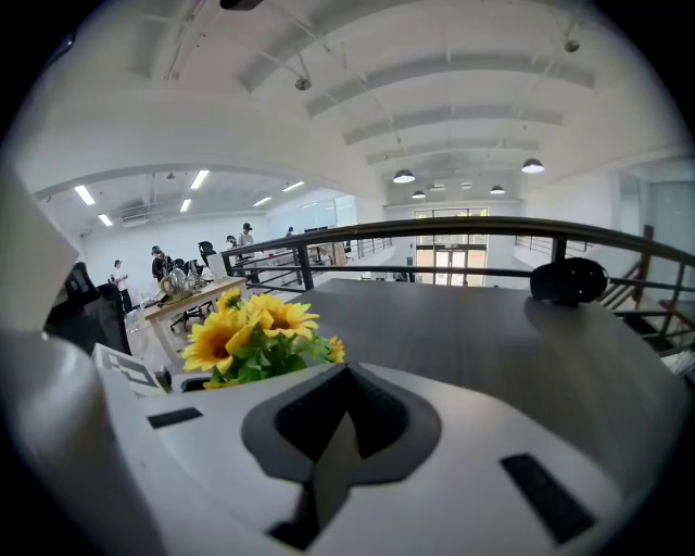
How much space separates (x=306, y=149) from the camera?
297.4cm

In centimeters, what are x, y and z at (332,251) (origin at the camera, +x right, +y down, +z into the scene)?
(-38.2, -81.8, 451.8)

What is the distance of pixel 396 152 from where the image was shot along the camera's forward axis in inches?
187.12

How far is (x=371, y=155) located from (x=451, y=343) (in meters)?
6.586

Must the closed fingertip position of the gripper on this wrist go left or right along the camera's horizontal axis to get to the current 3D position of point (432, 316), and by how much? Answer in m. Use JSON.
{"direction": "right", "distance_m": 0.253}

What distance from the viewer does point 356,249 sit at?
5882 millimetres

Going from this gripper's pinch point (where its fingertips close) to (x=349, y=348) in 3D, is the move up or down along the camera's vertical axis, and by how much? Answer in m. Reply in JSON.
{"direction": "down", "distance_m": 0.102}

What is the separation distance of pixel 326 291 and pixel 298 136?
371.6 cm

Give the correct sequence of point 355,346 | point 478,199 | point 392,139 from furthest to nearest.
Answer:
point 478,199 → point 392,139 → point 355,346

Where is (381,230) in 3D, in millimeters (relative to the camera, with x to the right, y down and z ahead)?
(170, -243, 773)

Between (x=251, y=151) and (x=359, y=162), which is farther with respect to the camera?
(x=359, y=162)

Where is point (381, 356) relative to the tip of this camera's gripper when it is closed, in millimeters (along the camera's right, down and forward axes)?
(80, 105, 218)

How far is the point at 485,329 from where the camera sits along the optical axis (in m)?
0.334

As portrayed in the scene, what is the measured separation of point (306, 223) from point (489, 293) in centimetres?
624.4

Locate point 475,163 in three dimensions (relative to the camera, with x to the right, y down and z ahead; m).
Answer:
(4.855, -4.449, 4.527)

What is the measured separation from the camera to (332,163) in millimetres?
3793

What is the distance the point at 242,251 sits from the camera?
5.051ft

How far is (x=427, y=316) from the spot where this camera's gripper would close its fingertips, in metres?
0.411

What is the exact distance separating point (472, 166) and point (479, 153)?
26.63 inches

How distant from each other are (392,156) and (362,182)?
4.880ft

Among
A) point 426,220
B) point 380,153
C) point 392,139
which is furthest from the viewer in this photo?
point 380,153

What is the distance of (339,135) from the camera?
3.846m

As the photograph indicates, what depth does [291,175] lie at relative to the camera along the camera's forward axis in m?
2.779

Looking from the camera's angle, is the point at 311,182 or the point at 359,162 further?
the point at 359,162

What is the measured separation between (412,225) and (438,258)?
7.743 m

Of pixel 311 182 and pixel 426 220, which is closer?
pixel 426 220

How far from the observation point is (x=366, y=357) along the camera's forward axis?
1.074ft
